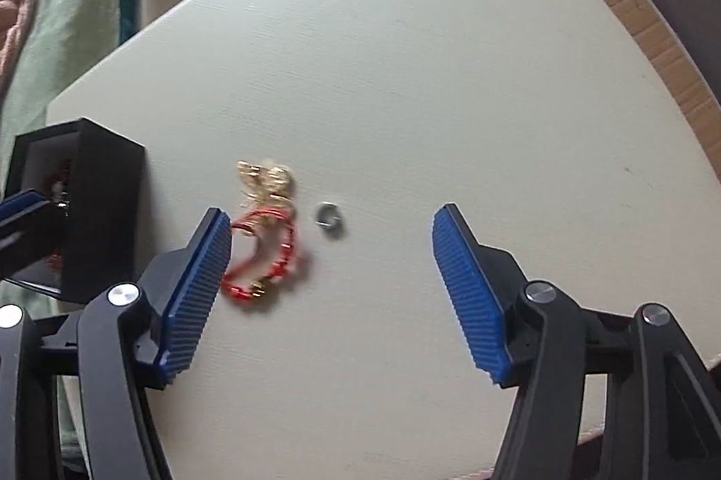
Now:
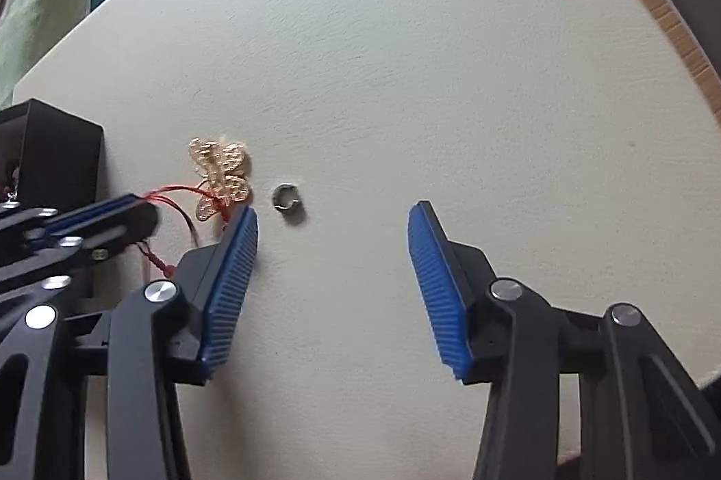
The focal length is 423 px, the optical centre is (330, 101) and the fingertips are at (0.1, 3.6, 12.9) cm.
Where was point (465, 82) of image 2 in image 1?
[485, 116]
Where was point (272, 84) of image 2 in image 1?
[314, 114]
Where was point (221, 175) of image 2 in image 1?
[266, 195]
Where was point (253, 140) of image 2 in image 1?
[296, 164]
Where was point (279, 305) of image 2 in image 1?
[319, 314]
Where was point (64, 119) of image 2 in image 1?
[110, 138]
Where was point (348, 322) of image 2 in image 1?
[381, 327]
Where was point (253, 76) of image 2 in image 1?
[295, 107]
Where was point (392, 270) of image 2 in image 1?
[422, 280]
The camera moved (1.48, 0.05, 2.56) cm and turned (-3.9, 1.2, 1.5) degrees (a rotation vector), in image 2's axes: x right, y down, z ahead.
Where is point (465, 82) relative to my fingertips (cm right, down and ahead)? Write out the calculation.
In image 1: (485, 116)
Lens distortion: too large to triangulate
Depth by eye ~ 16.7 cm
Right of the camera ~ 5.5 cm
Down from the camera ~ -0.8 cm
From the fingertips = (right, down, depth) - fingertips = (5.5, -0.8, 16.7) - (0.1, 3.6, 12.9) = (5.4, -4.4, 3.8) cm
Would closing now pinch that exact spot? no
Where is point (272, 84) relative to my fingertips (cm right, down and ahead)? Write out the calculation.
In image 1: (314, 114)
Lens distortion: small
With the camera's turn undone = (314, 114) rotated by (3.9, -1.2, -1.5) degrees = (305, 86)
Shift in x = 305 - 272 = 33 px
Pixels from centre = 305 - 330 = -25 px
Depth = (focal length * move right - pixels from centre * move ahead) / shift = (423 * 1.48 - (-25) * 2.56) / 33 = (626.04 - (-64)) / 33 = 690.04 / 33 = 20.9 cm
Right of the camera = (x - centre x) * depth / focal length = (272 - 330) * 20.9 / 423 = -2.9 cm
Down from the camera = (y - centre y) * depth / focal length = (84 - 101) * 20.9 / 423 = -0.8 cm
From the fingertips = (right, down, depth) - fingertips = (-2.9, -0.8, 20.9) - (0.1, 3.6, 12.9) = (-3.0, -4.4, 8.0) cm
Would closing now pinch that exact spot? no
